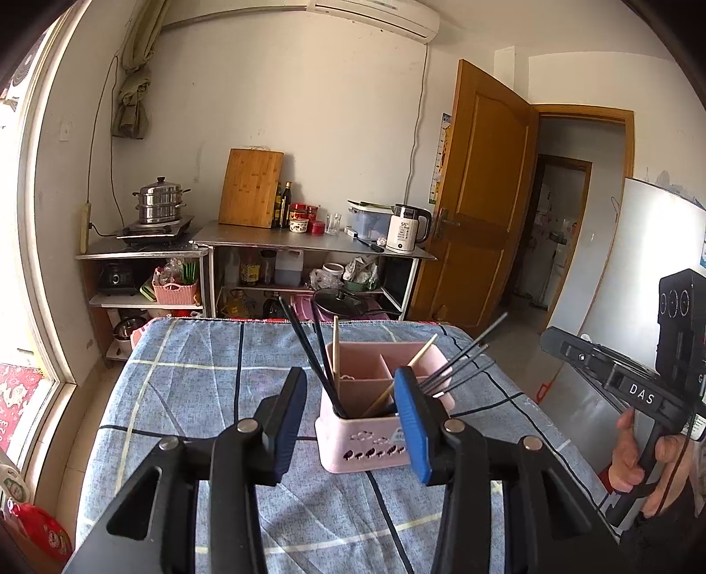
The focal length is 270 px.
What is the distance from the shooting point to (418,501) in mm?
265

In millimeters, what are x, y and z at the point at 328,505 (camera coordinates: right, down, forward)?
(-23, 232, 249)

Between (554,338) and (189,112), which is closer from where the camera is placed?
(554,338)

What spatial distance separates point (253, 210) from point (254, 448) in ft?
4.956

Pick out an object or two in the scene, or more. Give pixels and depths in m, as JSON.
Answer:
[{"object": "cutting board", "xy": [252, 187], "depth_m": 1.338}, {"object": "kettle", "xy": [405, 227], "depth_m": 1.282}, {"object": "wooden door", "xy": [476, 198], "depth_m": 1.425}, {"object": "pink divided utensil holder", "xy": [374, 446], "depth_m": 0.289}, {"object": "blue checked tablecloth", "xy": [190, 397], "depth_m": 0.348}, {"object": "steel shelf", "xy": [309, 240], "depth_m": 1.308}]

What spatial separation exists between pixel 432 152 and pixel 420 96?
0.418 metres

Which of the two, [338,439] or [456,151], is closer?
[338,439]

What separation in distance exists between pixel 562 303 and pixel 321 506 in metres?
3.045

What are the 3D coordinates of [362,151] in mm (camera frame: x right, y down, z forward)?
(83, -928, 1473)

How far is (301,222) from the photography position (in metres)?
1.438

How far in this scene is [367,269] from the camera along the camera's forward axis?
1.677m

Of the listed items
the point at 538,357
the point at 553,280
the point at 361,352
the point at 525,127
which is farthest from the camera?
the point at 553,280

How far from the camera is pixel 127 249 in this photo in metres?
0.898

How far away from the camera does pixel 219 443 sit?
67 millimetres

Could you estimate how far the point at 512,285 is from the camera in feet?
10.047

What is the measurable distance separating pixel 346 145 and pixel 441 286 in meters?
1.053

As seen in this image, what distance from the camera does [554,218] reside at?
293.0 centimetres

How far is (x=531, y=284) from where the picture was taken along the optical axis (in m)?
3.279
